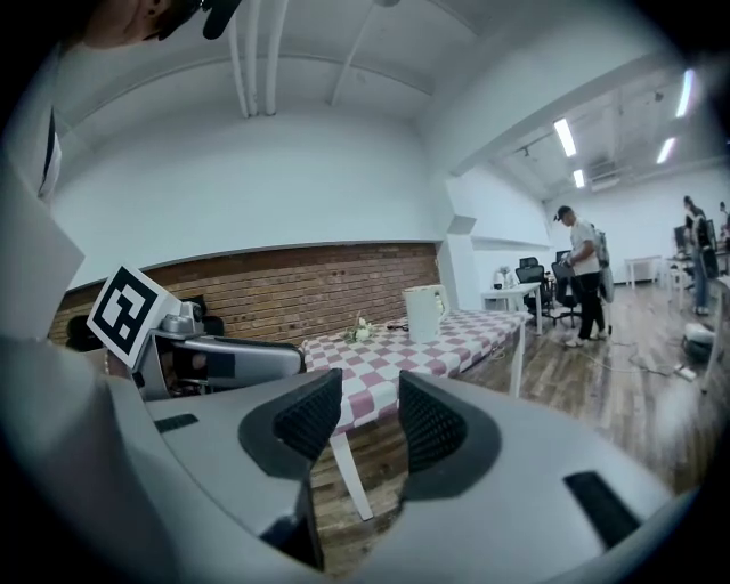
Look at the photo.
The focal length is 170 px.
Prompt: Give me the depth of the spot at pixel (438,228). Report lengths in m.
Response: About 1.669 meters from the camera.

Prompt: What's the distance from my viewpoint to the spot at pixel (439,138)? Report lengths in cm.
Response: Roughly 145.4 centimeters.

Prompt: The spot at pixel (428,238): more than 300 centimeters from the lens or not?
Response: Nope

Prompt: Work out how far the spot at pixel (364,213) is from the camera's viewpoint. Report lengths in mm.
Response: Depth: 1349 millimeters.

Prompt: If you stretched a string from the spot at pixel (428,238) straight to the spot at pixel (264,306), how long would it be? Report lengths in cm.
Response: 155.3 centimeters or so.

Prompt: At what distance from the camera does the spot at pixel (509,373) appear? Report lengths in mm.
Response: About 1326 millimeters.

